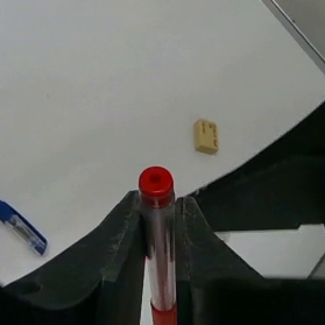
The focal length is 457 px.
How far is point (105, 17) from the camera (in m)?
0.488
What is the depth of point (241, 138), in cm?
50.3
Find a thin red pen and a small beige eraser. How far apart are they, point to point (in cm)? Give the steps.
Thin red pen: at (156, 238), depth ≈ 12.4 cm
Small beige eraser: at (205, 135), depth ≈ 46.3 cm
Difference in the image plane ≈ 5.3 cm
Depth difference = 46.3 - 12.4 = 33.9 cm
Total distance = √(difference in the image plane² + depth difference²) = √(5.3² + 33.9²) = 34.3 cm
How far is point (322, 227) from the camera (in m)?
0.500
